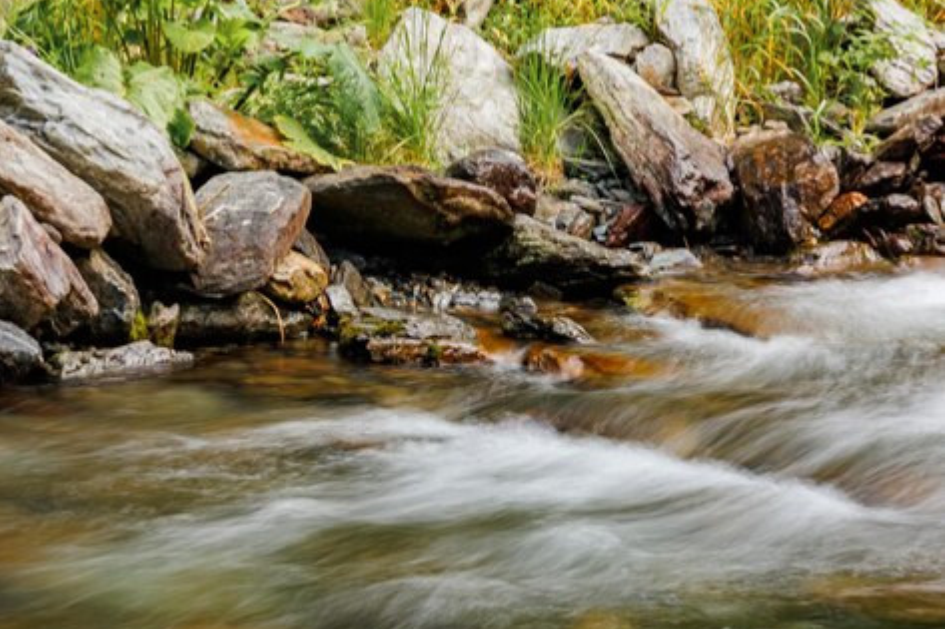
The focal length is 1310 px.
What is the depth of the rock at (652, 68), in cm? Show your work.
Endpoints: (660, 43), (660, 92)
True size ≈ 29.7 cm
Size in the image = 92 - 43 = 49 px
Distance from the camera = focal length · true size / size in the image = 1310 · 29.7 / 49 = 794.0 cm
